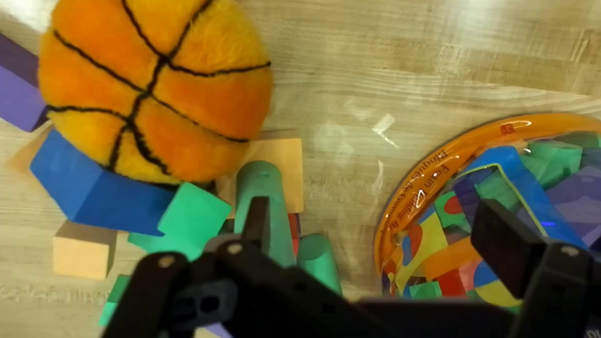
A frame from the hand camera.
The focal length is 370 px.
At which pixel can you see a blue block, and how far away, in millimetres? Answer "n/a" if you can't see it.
[100, 192], 233 millimetres
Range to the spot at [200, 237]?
The depth is 261 millimetres.
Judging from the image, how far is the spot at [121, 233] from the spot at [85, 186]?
That's roughly 157 millimetres.
